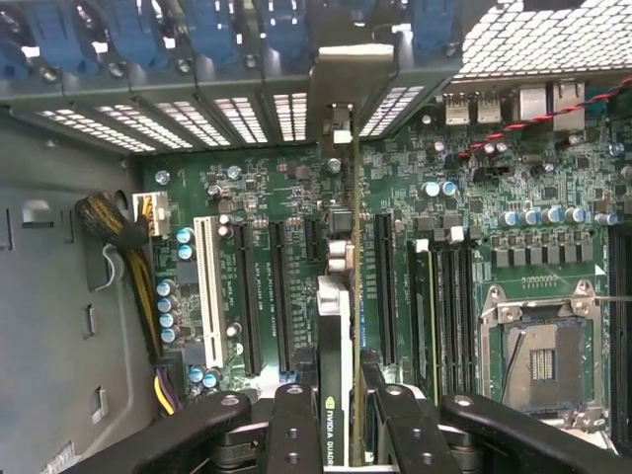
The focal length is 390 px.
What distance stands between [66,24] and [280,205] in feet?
0.462

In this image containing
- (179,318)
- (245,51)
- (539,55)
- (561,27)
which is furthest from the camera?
(179,318)

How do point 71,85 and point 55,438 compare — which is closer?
point 71,85

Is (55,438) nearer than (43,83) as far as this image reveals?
No

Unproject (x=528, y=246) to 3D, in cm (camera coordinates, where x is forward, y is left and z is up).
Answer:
(23.5, -13.0, -0.3)

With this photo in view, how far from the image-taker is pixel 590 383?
9.48 inches

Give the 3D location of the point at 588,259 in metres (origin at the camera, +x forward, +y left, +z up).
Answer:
(0.233, -0.166, -0.010)

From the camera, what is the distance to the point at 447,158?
229mm

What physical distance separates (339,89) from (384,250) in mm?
118

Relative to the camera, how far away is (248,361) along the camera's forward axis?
23.0cm

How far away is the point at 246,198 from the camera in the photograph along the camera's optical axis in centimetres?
22.9

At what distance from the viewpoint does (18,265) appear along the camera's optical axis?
132mm

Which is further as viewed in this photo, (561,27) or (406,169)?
(406,169)

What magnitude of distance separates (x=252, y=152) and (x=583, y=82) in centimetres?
18.2

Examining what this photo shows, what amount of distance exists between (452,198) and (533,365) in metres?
0.115

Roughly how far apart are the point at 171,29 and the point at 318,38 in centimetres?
4.2

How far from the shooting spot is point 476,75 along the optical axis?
189mm

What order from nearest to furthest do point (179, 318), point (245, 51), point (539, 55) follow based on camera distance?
1. point (245, 51)
2. point (539, 55)
3. point (179, 318)

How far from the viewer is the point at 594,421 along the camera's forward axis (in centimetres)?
23.9

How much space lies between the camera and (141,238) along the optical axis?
0.575 feet

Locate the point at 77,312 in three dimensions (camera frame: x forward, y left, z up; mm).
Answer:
(165, 102, -30)

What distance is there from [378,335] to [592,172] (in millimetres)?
164

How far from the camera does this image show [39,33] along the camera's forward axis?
0.335ft
